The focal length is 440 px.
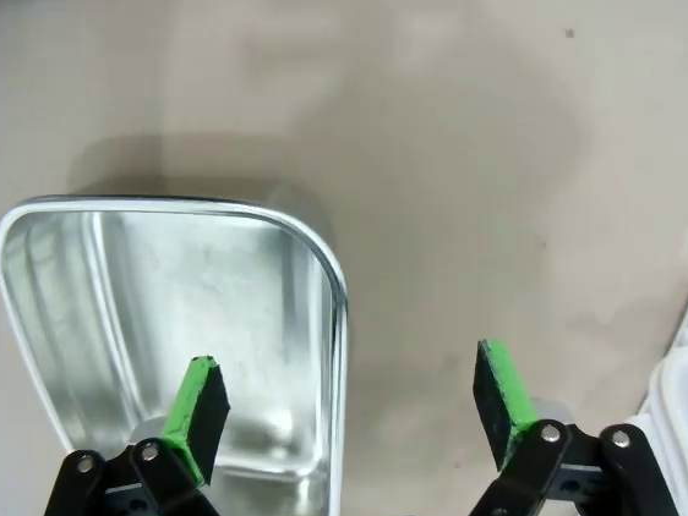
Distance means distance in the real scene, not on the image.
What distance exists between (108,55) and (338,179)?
0.10m

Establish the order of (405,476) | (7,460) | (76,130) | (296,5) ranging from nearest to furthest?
(296,5), (76,130), (405,476), (7,460)

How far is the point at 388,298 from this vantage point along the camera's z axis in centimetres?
17.7

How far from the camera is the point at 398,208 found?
0.533ft

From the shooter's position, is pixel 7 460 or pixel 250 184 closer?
pixel 250 184

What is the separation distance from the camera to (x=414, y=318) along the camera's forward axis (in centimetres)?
18.0

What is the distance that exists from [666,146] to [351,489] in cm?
23.3

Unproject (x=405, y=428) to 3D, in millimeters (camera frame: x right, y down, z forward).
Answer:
(30, 83, 205)

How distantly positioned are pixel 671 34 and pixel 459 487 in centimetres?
24.9

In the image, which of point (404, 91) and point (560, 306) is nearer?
point (404, 91)

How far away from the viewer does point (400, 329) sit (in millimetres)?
182

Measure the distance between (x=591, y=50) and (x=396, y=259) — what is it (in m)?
0.11

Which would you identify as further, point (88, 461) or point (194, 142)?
point (194, 142)

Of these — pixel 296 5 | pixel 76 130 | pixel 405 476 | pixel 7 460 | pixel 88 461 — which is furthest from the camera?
pixel 7 460

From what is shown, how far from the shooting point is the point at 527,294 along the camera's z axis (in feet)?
0.57

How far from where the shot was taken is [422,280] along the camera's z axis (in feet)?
0.57

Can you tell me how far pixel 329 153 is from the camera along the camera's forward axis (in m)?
0.16

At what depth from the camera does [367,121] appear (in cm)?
15.1

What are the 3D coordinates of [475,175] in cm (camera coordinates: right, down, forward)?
(4.8, -3.0, 15.6)

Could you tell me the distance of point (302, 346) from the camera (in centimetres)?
18.7

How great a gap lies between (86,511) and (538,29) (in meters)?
0.19

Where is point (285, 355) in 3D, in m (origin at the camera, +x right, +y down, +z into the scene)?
(-0.026, 0.042, 0.190)

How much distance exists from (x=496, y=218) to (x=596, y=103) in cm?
6.1
